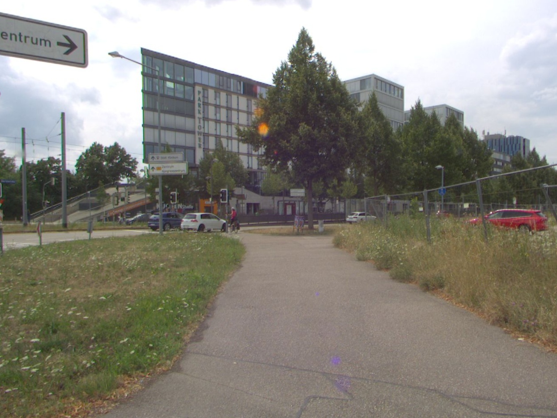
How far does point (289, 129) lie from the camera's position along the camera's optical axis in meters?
32.7

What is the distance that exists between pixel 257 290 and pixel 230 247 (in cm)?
876

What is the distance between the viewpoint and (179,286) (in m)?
8.09

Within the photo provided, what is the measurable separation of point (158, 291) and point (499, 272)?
552cm

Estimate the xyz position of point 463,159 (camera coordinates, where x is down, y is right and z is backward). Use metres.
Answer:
(-5.05, 19.69, -46.20)

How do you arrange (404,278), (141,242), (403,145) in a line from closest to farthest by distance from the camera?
(404,278)
(141,242)
(403,145)

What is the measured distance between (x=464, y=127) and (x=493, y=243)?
2125 inches

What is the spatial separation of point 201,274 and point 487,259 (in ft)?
18.4

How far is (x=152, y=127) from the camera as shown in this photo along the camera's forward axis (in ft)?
261

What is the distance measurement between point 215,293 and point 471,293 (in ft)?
14.1

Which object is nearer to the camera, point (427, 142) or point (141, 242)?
point (141, 242)

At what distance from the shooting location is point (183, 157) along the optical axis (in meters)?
26.2

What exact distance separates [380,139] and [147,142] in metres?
51.0

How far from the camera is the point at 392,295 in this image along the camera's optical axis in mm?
7452

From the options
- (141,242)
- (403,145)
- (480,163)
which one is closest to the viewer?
(141,242)

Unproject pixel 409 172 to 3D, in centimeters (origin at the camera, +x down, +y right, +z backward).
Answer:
(-320, 1207, -4025)

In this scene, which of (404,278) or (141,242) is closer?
(404,278)

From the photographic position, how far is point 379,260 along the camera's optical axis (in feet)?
36.4

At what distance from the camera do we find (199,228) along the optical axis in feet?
107

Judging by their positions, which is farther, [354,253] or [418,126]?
[418,126]

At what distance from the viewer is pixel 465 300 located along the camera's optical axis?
20.8 ft

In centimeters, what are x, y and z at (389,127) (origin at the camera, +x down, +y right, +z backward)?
(-736, 1046, -4126)

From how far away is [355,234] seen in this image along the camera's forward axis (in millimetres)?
15955
